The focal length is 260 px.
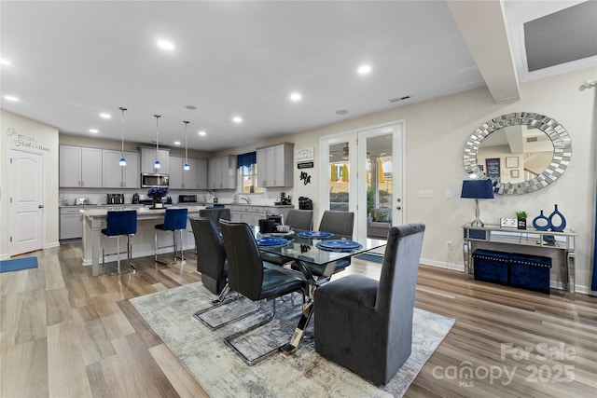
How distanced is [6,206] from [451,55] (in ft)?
24.0

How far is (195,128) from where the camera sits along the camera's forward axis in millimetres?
5781

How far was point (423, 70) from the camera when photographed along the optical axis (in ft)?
10.2

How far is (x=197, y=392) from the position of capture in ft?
5.02

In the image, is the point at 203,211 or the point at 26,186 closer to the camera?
the point at 203,211

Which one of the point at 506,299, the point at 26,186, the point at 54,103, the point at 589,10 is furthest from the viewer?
the point at 26,186

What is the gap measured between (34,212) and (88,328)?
4623 millimetres

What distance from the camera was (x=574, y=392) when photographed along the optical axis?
153 centimetres

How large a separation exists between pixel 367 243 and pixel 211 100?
3290 millimetres

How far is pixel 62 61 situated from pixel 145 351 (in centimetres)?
321

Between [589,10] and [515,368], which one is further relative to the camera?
[589,10]

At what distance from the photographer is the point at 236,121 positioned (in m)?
5.27

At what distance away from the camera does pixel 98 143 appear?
6723 mm

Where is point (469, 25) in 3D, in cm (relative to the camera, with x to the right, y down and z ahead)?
(126, -128, 191)

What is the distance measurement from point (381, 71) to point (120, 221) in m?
4.09

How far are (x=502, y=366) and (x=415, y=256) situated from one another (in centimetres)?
100

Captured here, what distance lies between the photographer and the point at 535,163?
3.23 meters

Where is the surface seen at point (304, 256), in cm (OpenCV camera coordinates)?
(4, 42, 187)

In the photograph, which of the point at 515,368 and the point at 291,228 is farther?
the point at 291,228

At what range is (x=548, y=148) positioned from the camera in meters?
3.15

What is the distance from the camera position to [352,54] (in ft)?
9.04

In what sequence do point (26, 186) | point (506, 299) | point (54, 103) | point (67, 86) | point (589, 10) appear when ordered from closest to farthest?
point (589, 10) → point (506, 299) → point (67, 86) → point (54, 103) → point (26, 186)

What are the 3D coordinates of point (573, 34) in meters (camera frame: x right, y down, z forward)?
(2.65, -1.58, 2.50)
